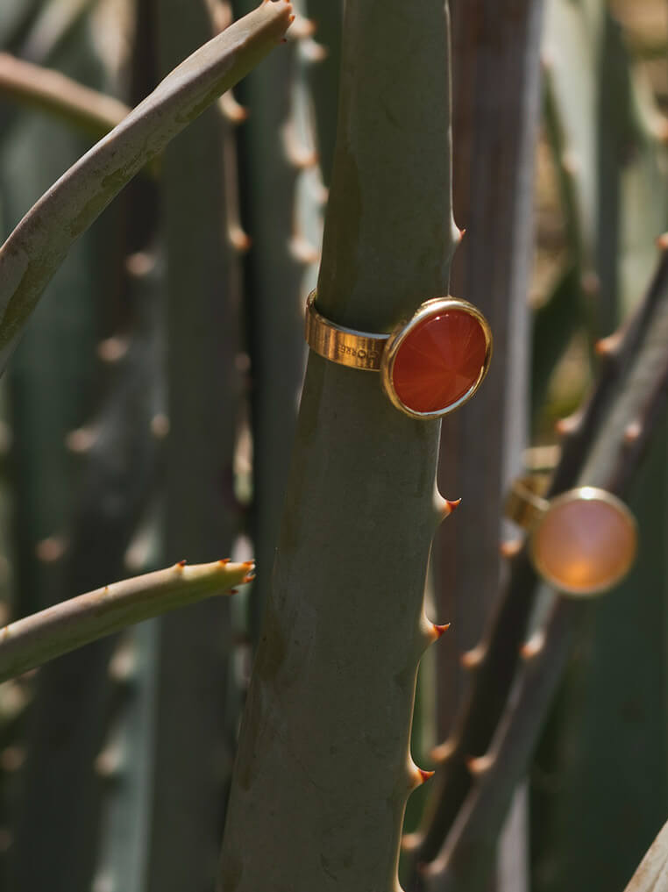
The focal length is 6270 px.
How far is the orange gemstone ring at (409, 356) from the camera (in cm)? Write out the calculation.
Opposite edges: (307, 345), (491, 352)
True size ≈ 2.2 cm
Size in pixels = √((491 - 307)² + (352 - 345)²) = 184 px
Depth = focal length · true size / size in pixels = 6270 · 2.2 / 184 = 75.0 cm
